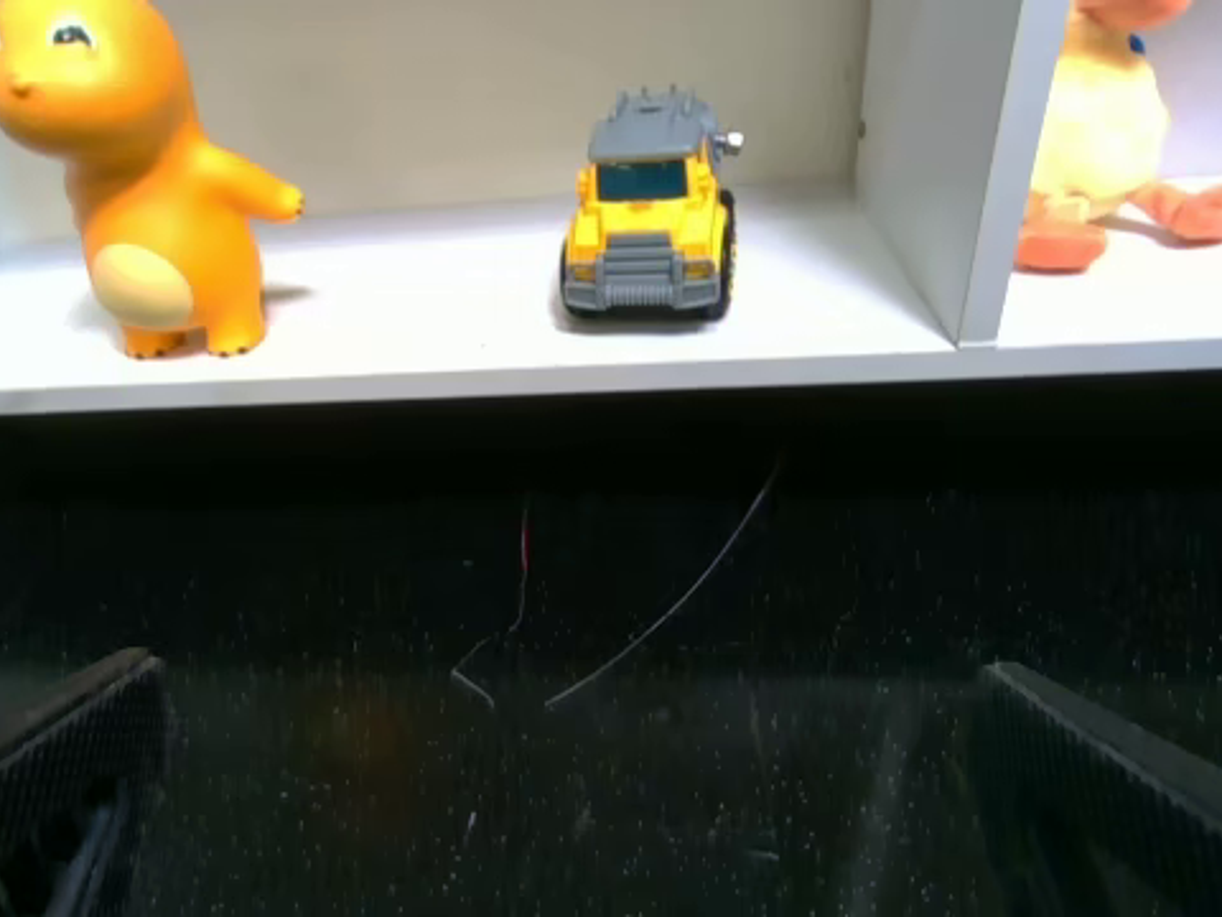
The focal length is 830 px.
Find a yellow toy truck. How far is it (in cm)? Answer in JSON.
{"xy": [645, 266], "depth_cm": 28.7}
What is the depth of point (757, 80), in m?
0.412
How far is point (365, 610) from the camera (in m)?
0.345
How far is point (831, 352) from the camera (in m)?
0.282
